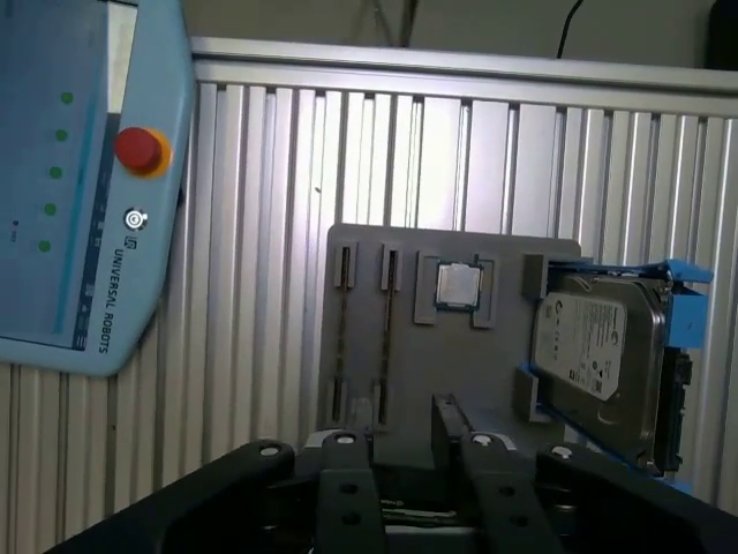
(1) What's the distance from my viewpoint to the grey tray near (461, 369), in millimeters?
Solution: 369 millimeters
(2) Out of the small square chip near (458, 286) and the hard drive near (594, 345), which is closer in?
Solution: The hard drive
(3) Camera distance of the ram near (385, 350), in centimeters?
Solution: 36.3 centimeters
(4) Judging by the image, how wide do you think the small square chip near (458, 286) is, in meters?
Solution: 0.033 meters
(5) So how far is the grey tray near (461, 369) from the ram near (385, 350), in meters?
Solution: 0.064 meters
